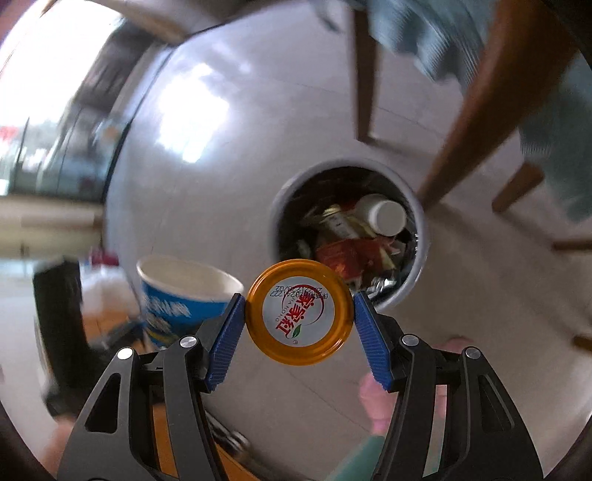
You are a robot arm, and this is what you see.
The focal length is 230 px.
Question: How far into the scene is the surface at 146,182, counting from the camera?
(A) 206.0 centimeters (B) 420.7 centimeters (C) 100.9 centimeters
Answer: (C)

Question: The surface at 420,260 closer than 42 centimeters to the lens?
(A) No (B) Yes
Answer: (B)

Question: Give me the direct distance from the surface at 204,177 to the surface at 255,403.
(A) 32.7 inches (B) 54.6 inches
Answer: (A)

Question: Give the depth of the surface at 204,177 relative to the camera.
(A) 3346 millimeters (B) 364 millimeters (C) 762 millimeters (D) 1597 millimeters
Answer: (C)

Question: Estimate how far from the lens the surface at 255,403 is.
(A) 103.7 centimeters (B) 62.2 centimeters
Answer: (B)

